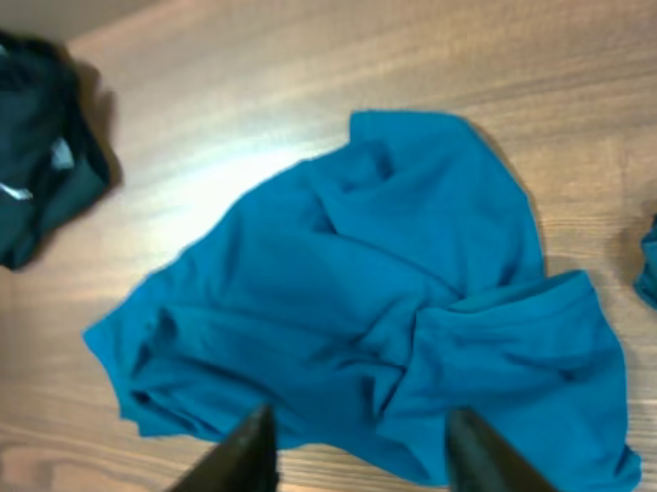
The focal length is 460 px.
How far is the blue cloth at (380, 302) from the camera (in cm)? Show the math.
Physical size ≈ 33.1 cm
Edges: (354, 454), (414, 112)
Size in the image = √((414 - 354)² + (454 - 112)²) = 347 px
Depth = focal length · physical size / size in the image = 460 · 33.1 / 347 = 43.9 cm
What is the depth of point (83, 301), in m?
0.645
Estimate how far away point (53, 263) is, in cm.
67.4
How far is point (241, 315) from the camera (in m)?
0.516
